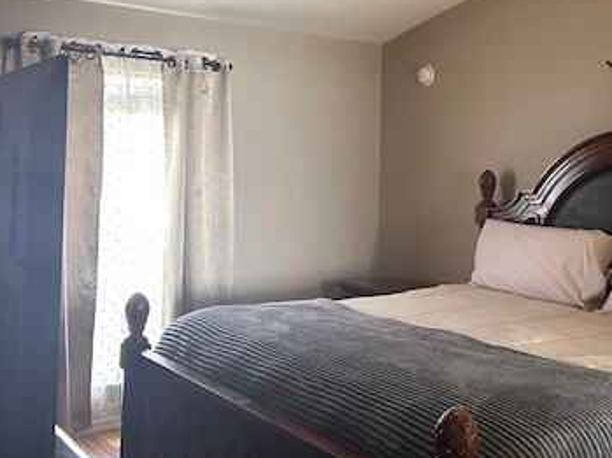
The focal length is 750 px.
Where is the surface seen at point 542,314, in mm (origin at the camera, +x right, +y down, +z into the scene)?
(1013, 366, 3191)

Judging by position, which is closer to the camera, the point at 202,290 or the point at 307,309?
the point at 307,309

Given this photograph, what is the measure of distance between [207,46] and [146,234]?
3.72 ft

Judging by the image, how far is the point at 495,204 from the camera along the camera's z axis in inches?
167

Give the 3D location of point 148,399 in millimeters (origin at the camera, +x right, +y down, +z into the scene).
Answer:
(-579, 625, 2898)

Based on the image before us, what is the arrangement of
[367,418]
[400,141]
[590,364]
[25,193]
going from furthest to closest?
[400,141], [590,364], [367,418], [25,193]

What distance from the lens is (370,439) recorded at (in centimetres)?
195

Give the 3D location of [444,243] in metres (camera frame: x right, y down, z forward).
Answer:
(0.87, 0.09, 4.69)

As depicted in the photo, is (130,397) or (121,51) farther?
(121,51)

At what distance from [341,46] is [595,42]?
5.75 ft

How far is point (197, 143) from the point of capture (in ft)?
13.9

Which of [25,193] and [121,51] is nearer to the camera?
[25,193]

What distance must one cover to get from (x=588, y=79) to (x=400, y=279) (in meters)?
1.79

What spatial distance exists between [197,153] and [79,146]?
0.65 meters

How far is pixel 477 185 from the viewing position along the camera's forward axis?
14.5ft

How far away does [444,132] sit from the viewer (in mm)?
4636

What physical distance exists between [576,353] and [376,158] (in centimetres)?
282

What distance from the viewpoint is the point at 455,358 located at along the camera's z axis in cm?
237

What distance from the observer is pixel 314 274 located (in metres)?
4.92

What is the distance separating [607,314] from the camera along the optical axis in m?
3.18

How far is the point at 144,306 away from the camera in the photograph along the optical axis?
2.93 meters

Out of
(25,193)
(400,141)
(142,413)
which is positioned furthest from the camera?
(400,141)

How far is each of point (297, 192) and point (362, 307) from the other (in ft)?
5.15
